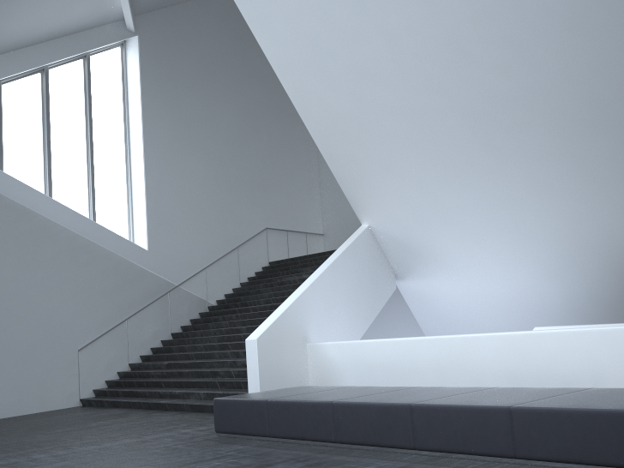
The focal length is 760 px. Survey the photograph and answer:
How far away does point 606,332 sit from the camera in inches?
384

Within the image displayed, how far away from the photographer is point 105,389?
697 inches

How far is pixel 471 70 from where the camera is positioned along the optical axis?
11580 mm

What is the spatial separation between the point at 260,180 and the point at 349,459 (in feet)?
57.1

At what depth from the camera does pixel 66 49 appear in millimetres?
18753

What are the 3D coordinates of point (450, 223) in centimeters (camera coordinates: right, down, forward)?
(289, -22, 1575)

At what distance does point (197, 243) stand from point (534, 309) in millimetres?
9744

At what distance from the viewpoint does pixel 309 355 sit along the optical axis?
564 inches

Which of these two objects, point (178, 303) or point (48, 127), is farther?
point (178, 303)

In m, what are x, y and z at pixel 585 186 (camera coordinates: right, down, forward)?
(4.46, -0.78, 12.20)

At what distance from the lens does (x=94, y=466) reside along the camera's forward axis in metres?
8.76

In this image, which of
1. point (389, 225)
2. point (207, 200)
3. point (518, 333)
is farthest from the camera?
point (207, 200)

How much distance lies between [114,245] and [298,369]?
7.33 metres

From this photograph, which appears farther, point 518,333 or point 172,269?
point 172,269

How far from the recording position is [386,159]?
15.2m

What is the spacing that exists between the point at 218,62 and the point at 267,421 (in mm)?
16554

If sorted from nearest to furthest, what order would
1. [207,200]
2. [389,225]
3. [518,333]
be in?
[518,333]
[389,225]
[207,200]

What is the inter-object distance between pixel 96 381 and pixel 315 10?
10.4 m

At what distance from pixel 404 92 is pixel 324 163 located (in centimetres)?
1440

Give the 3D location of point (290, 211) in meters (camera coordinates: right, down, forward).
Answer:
(-0.73, -0.77, 25.78)

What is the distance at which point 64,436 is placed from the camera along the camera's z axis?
1193 cm

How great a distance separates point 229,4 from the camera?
80.1 ft

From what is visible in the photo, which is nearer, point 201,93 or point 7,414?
point 7,414
